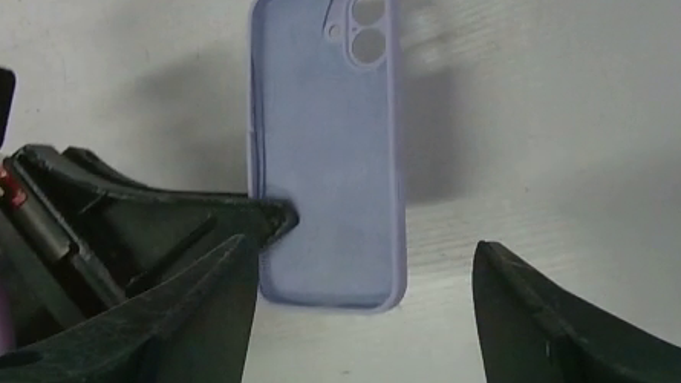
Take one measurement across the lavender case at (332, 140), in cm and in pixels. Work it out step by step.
Real span ≈ 6.9 cm
Endpoints: (249, 143), (396, 139)
Apparent span = √((396 − 249)² + (143 − 139)²) = 147 px
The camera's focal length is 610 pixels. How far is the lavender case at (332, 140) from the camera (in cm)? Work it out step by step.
Distance = focal length × real span ÷ apparent span = 610 × 6.9 ÷ 147 = 28.6 cm
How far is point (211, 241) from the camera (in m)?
0.269
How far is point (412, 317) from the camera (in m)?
0.354
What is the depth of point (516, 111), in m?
0.319
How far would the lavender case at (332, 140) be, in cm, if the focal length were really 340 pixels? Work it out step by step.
Distance = focal length × real span ÷ apparent span = 340 × 6.9 ÷ 147 = 16.0 cm
